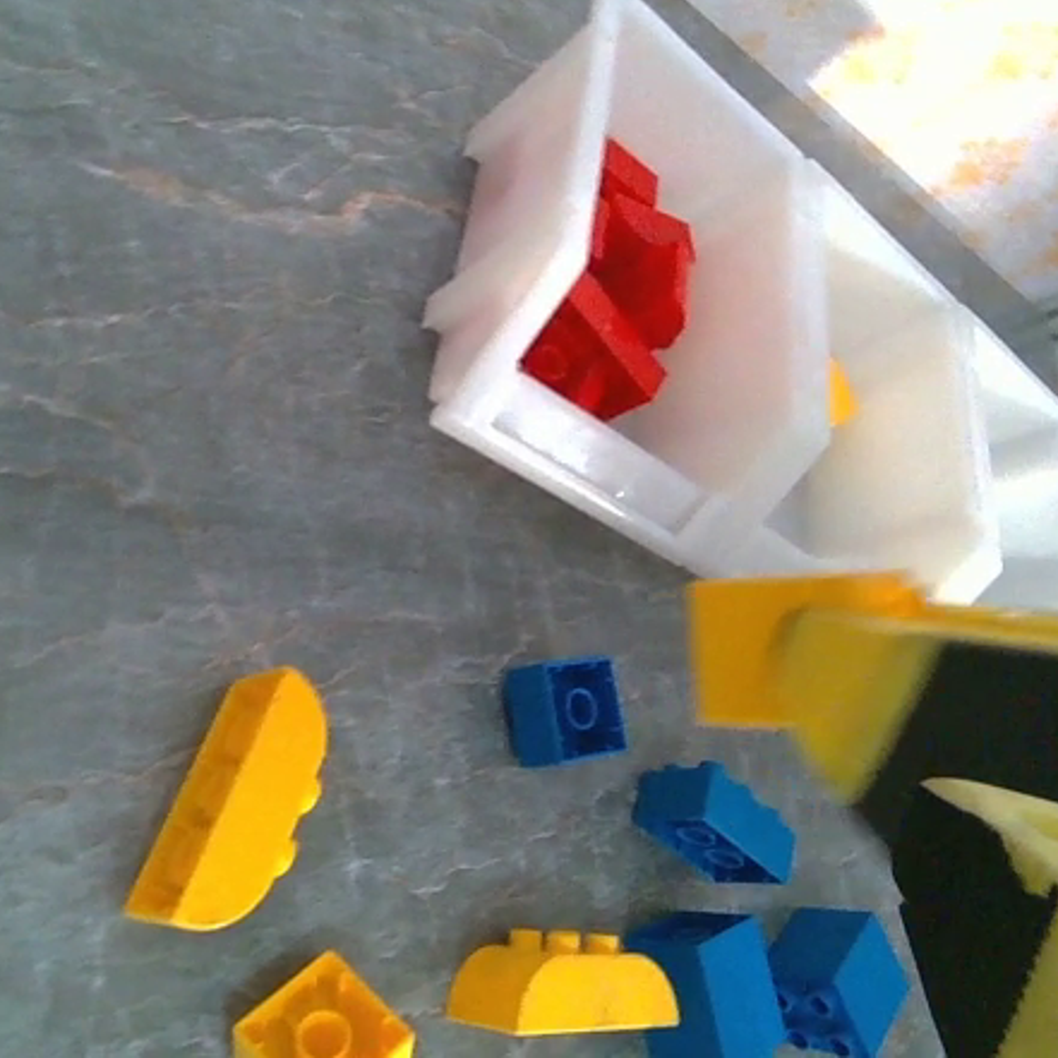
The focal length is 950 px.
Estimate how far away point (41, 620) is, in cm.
23.5
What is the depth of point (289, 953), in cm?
24.7
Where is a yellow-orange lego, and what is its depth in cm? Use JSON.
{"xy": [754, 639], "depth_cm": 21.1}
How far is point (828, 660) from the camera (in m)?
0.184
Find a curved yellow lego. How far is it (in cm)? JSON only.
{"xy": [236, 795], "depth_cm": 21.9}
